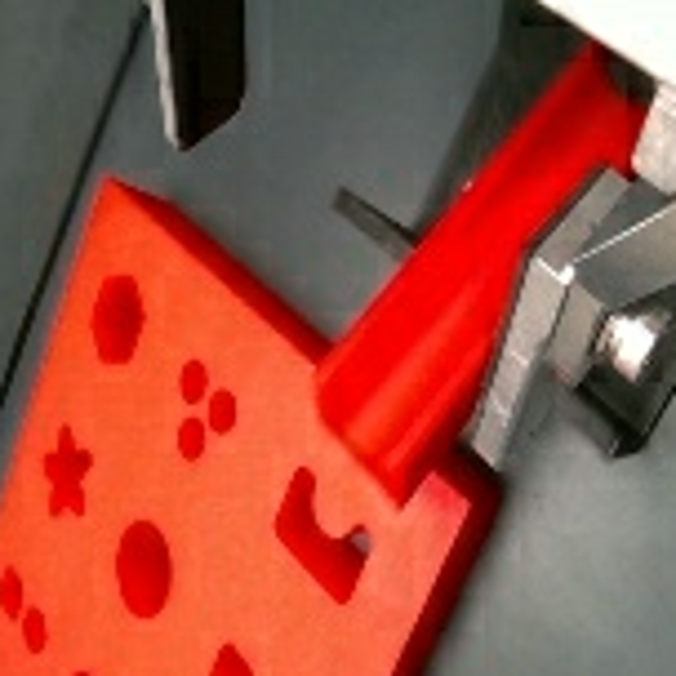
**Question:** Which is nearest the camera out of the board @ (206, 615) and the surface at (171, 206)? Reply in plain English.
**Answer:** Closer: the board @ (206, 615)

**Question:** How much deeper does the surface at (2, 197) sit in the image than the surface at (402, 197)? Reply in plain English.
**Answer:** The surface at (2, 197) sits 9 cm further back.

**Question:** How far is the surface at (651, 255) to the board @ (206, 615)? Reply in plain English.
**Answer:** That's roughly 26 cm.

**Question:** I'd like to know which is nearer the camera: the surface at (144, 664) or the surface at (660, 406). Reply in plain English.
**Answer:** The closer one is the surface at (660, 406).

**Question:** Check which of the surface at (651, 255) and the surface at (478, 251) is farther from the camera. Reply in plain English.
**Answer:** It's the surface at (478, 251).

